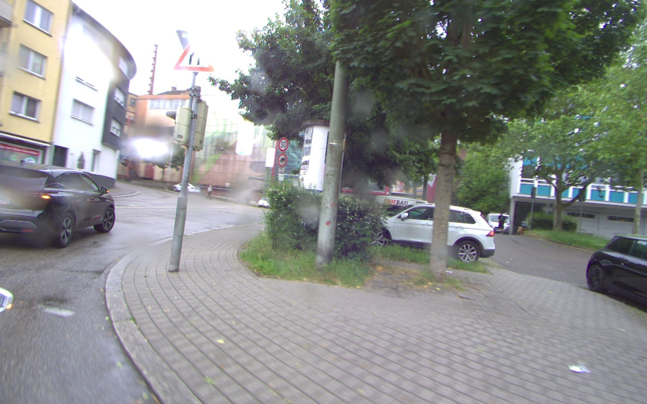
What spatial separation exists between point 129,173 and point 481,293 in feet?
231

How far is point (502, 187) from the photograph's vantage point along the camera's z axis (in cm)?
4130

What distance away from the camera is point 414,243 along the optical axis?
9.93 m

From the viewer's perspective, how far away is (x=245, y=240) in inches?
410

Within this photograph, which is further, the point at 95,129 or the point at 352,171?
the point at 95,129

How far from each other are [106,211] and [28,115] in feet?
66.0

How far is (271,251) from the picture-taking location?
7.32 m

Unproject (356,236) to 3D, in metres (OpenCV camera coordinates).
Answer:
(0.66, 0.52, 7.11)

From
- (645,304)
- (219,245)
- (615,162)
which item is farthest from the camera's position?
(615,162)

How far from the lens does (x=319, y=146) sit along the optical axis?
355 inches

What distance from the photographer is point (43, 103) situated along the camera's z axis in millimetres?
23083

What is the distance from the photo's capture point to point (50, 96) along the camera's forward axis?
23.8 m

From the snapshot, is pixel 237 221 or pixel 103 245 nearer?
pixel 103 245

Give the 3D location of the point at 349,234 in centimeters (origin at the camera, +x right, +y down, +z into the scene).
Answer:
(53, 49, 712)

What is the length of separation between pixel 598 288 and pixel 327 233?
6724 mm

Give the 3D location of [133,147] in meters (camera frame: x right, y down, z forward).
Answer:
(-38.09, -12.23, 66.05)

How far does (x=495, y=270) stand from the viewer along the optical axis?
8.76 m

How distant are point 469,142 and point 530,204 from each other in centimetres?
3894

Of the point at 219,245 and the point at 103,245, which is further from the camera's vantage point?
the point at 219,245

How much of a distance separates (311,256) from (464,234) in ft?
17.4

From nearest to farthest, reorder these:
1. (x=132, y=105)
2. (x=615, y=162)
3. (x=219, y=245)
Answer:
(x=219, y=245) < (x=615, y=162) < (x=132, y=105)

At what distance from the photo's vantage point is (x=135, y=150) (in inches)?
2542

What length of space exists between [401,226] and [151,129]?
67677 millimetres
